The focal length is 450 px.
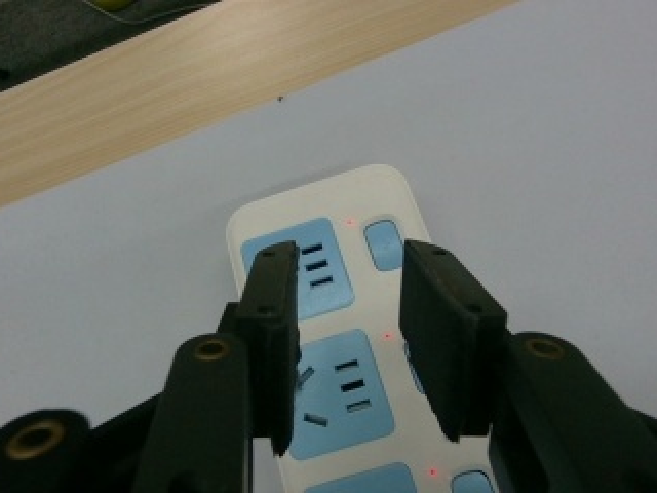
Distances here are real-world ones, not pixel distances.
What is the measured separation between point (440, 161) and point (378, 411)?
112mm

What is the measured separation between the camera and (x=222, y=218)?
0.202 metres

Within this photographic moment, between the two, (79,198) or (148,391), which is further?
(79,198)

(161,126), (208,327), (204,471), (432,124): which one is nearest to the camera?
(204,471)

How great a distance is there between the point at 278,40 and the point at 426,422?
0.727 ft

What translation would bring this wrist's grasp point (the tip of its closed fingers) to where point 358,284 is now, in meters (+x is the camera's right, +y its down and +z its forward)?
(0.004, 0.006, 0.042)

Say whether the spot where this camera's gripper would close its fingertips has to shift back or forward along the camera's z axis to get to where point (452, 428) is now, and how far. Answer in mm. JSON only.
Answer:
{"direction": "back", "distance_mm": 34}

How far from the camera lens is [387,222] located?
0.530 feet

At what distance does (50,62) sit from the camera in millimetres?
1175

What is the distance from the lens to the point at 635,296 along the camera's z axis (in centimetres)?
17.2

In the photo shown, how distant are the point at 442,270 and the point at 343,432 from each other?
75 mm

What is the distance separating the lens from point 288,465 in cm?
13.9

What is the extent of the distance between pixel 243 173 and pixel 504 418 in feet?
0.540

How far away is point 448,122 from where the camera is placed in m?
0.205

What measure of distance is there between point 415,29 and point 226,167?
13.4 centimetres

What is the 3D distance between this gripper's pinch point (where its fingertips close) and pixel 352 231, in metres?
0.050

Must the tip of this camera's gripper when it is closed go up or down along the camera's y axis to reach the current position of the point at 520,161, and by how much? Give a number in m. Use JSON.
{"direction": "up", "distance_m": 0.044}

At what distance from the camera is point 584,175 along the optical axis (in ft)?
0.622

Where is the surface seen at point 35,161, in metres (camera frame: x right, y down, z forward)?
(-0.170, -0.049, 0.251)

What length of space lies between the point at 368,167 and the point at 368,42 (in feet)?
0.386

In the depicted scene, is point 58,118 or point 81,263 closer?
point 81,263

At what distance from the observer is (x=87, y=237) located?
0.677 feet

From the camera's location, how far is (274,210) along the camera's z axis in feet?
0.552

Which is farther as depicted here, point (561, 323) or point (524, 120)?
point (524, 120)

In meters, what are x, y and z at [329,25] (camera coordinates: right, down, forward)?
(0.000, -0.129, 0.259)

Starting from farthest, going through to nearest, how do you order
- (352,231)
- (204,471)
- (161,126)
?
(161,126)
(352,231)
(204,471)

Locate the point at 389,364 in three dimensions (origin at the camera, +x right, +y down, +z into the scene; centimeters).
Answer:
(2.0, 3.8, 14.5)
